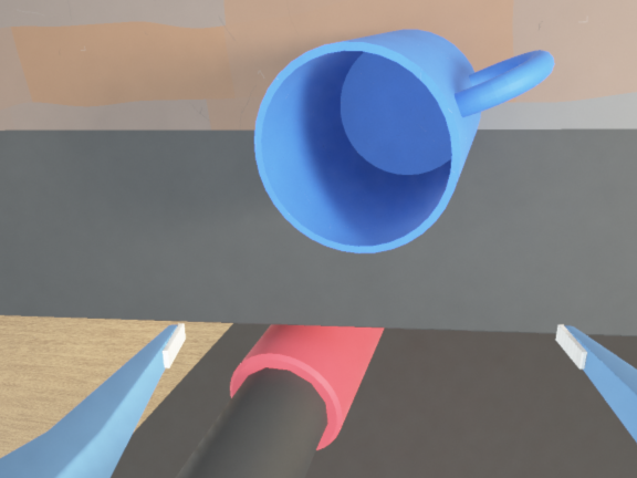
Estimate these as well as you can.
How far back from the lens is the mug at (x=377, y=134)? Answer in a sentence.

The camera is 31 cm from the mug at (x=377, y=134).

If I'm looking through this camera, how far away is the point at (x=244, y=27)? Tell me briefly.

About 32 cm.

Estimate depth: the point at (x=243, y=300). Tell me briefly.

40 cm.

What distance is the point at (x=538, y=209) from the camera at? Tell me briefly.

About 30 cm from the camera.

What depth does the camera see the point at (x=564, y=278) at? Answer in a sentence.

Its depth is about 31 cm.

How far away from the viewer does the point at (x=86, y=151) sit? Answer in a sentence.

Its depth is about 39 cm.

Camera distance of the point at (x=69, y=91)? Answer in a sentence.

The camera is 38 cm from the point at (x=69, y=91).

